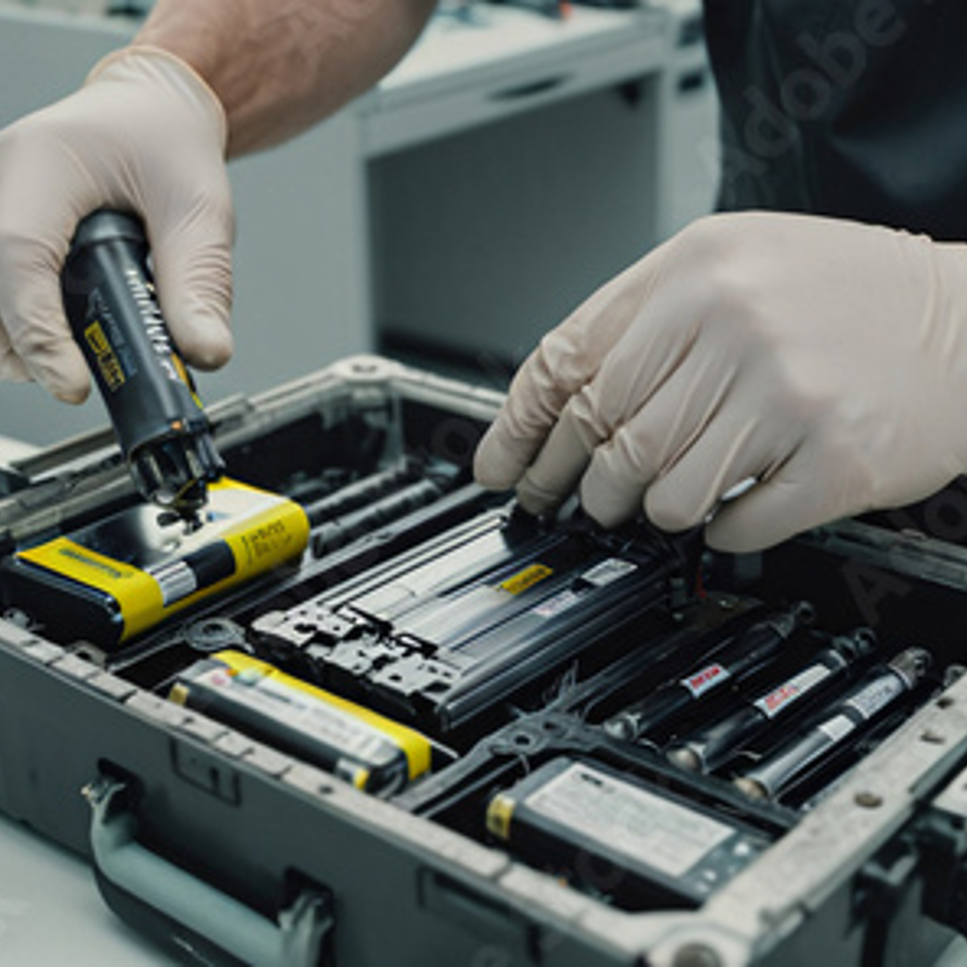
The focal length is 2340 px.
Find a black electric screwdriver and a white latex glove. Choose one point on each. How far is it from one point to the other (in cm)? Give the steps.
Black electric screwdriver: at (138, 364), depth ~ 70.4 cm
White latex glove: at (782, 377), depth ~ 65.4 cm
Offset across the image ~ 18.6 cm
Depth offset = 70.4 - 65.4 = 5.0 cm
Straight-line distance = sqrt(offset across the image**2 + depth offset**2) = sqrt(18.6**2 + 5.0**2) = 19.3 cm
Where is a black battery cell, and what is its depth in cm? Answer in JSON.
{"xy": [622, 834], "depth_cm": 57.0}
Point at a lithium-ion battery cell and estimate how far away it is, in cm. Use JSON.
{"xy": [151, 563], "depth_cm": 68.8}
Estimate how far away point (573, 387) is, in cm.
71.3
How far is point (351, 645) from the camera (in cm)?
65.8
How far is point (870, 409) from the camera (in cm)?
65.7
